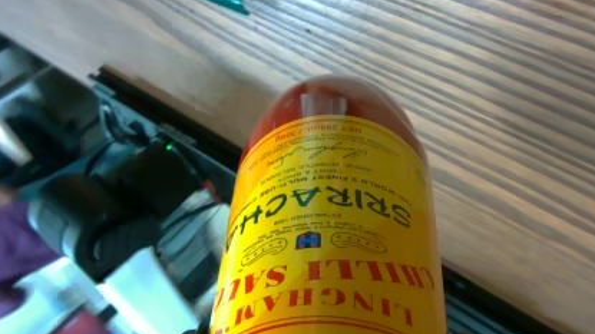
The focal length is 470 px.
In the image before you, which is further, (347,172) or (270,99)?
(270,99)

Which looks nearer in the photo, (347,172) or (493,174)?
(347,172)

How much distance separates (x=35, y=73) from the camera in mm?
2114

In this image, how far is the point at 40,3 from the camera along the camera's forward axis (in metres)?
0.511

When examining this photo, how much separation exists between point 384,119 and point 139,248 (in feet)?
1.150

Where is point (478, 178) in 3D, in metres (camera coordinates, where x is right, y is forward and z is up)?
(0.104, 0.259, -0.007)

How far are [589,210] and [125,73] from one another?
433 millimetres

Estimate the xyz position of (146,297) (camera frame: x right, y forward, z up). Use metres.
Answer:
(-0.144, 0.455, -0.127)

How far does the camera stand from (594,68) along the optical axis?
0.585 ft

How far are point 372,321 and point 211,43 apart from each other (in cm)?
30.5

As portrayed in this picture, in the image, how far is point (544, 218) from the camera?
246 mm

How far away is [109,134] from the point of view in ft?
1.762

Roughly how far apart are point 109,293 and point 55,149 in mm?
2103

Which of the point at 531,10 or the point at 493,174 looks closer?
the point at 531,10

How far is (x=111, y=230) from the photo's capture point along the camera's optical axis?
0.382m

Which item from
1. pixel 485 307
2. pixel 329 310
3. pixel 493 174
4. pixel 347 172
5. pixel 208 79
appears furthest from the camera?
pixel 208 79

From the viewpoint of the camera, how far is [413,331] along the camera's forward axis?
3.10 inches

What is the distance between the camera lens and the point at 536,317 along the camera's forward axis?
30.7cm

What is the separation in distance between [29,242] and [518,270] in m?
2.029

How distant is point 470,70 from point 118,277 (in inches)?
13.40

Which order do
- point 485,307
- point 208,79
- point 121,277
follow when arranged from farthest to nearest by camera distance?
1. point 121,277
2. point 208,79
3. point 485,307

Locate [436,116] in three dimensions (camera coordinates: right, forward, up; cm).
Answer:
(7.6, 24.9, 2.7)

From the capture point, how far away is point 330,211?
92 millimetres
